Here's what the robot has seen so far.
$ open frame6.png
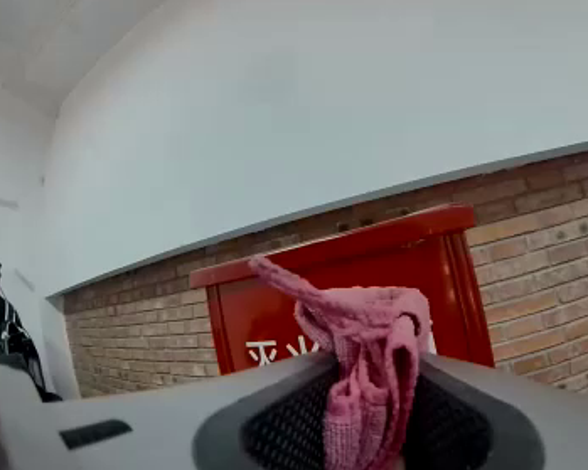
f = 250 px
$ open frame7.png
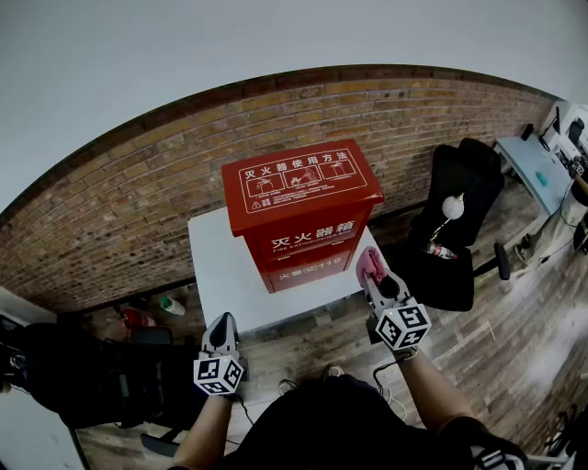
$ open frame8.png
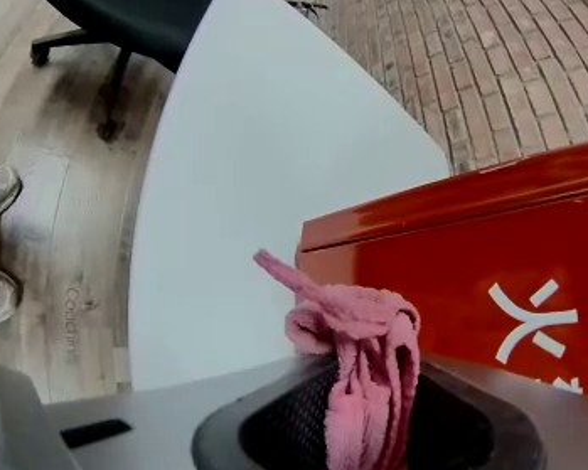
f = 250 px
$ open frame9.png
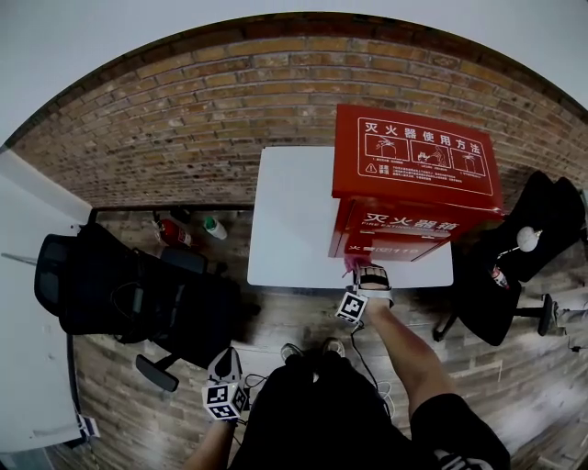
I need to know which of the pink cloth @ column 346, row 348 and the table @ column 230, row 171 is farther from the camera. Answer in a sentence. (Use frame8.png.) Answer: Between the pink cloth @ column 346, row 348 and the table @ column 230, row 171, the more distant from the lens is the table.
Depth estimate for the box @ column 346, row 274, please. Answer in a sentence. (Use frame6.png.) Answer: The distance between the lens and the box @ column 346, row 274 is 24.7cm.
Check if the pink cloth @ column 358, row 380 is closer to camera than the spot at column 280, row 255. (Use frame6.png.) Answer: Yes
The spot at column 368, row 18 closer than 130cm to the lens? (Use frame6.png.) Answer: Yes
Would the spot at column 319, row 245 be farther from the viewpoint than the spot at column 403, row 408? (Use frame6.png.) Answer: Yes
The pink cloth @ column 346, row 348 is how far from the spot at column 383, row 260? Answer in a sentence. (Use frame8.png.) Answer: A string stretched from the spot at column 383, row 260 to the pink cloth @ column 346, row 348 would measure 6.4cm.
